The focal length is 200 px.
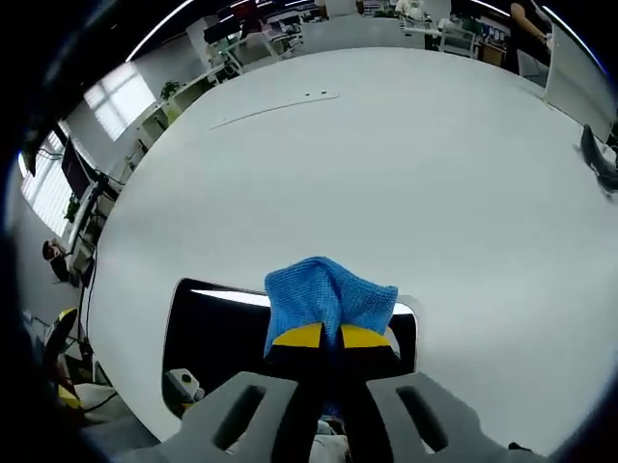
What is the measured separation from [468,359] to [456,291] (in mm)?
55

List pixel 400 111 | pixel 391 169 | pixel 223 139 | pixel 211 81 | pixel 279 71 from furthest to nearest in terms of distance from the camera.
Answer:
pixel 211 81 → pixel 279 71 → pixel 223 139 → pixel 400 111 → pixel 391 169

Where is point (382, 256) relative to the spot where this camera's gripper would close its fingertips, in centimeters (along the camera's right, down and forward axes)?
(3.8, -3.9, 2.5)

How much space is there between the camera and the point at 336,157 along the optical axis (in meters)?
0.220

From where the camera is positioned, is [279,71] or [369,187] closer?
[369,187]

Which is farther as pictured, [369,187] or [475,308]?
[369,187]

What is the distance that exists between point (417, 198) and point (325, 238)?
93 millimetres

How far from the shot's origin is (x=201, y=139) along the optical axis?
0.372 meters

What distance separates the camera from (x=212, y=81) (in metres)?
2.640

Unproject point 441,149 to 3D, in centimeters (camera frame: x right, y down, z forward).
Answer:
(14.7, -10.2, 19.5)

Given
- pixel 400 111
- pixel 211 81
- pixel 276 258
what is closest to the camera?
pixel 276 258

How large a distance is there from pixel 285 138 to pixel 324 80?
0.852ft

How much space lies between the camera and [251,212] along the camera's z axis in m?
0.208

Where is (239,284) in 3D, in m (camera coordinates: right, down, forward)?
(-0.070, 0.043, 0.167)

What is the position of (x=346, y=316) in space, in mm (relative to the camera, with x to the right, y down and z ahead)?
(15, 44, 104)

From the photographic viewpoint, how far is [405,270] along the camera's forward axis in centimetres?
14.2

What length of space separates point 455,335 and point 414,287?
5.0 centimetres

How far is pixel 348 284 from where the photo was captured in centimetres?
10.3

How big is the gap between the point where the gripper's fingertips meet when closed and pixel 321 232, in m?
0.075

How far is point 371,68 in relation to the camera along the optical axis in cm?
39.6

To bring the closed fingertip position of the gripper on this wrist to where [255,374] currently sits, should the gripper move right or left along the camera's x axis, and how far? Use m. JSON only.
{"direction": "left", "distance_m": 0.034}

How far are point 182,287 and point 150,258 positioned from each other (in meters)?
0.116

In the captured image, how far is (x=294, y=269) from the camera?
11.9cm

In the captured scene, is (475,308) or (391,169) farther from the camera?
(391,169)

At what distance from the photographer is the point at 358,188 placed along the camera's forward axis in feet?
0.624

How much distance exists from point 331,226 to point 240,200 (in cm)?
11.7

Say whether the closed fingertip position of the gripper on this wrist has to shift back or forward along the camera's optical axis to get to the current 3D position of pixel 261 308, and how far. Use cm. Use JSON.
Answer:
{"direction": "forward", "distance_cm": 2.1}
